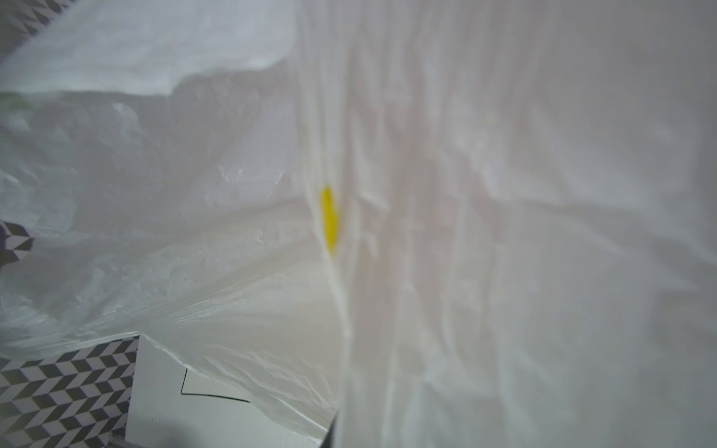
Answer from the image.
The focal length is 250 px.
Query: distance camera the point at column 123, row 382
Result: The depth is 0.56 metres.
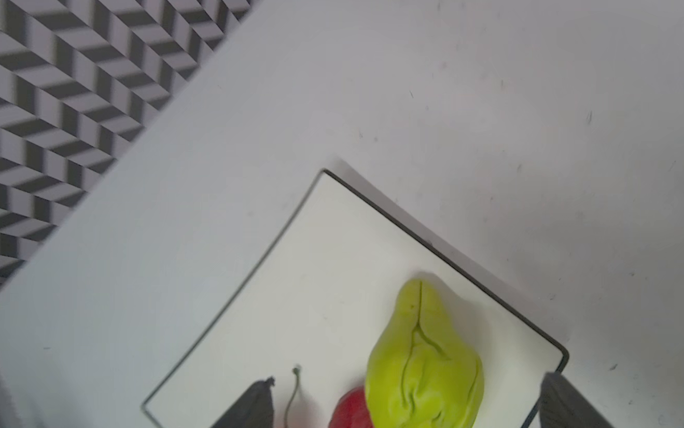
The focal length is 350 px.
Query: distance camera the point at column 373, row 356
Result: The depth is 0.21 metres.
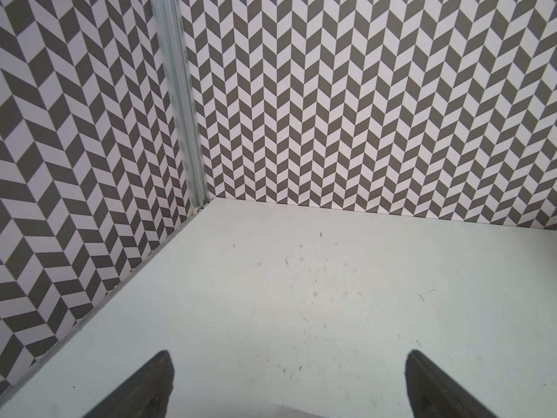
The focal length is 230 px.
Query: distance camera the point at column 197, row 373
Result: The depth is 0.20 metres.
